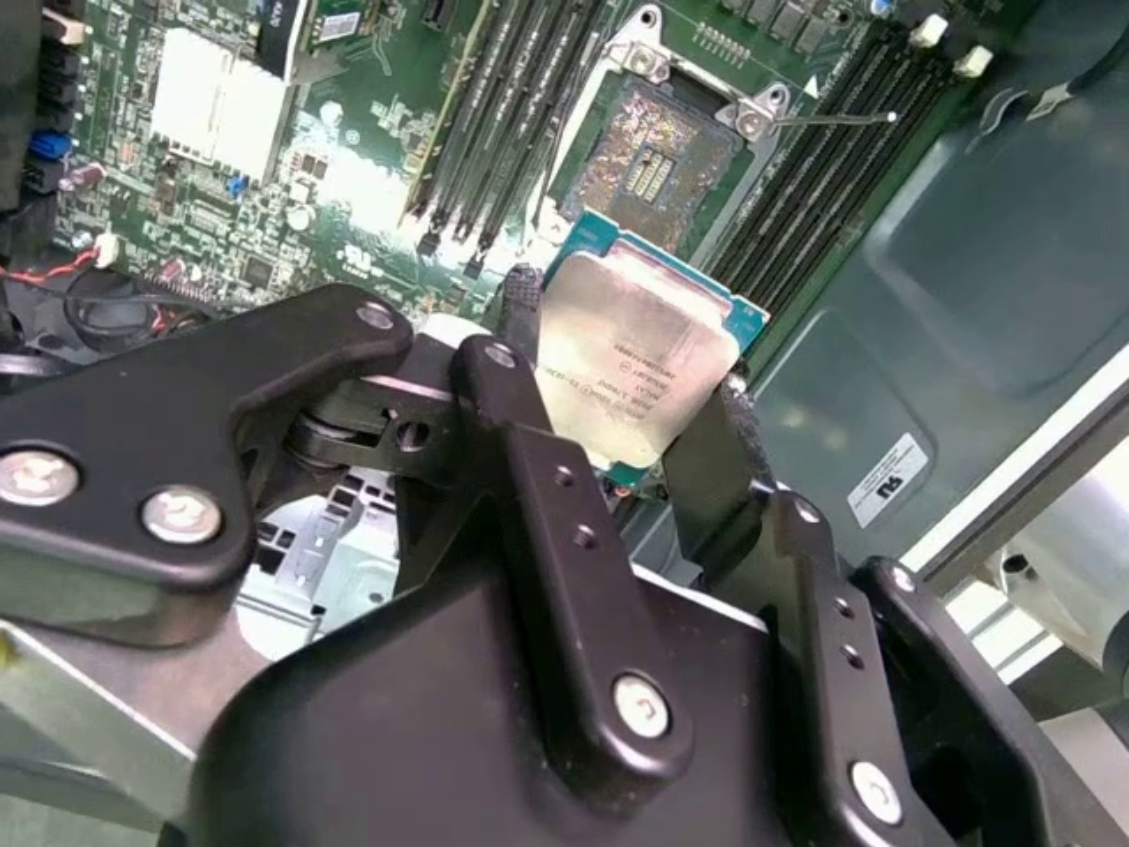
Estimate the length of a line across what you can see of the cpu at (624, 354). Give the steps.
True size ≈ 4.2 cm
Endpoints: (539, 303), (704, 402)
Apparent size = √((704 - 539)² + (402 - 303)²) = 192 px
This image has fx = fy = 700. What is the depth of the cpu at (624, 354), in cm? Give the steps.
Distance from the camera = focal length × true size / apparent size = 700 × 4.2 / 192 = 15.3 cm
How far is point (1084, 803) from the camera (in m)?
0.08
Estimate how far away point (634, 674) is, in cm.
6.4
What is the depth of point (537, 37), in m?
0.25
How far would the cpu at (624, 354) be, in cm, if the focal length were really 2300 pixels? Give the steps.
Distance from the camera = focal length × true size / apparent size = 2300 × 4.2 / 192 = 50.3 cm
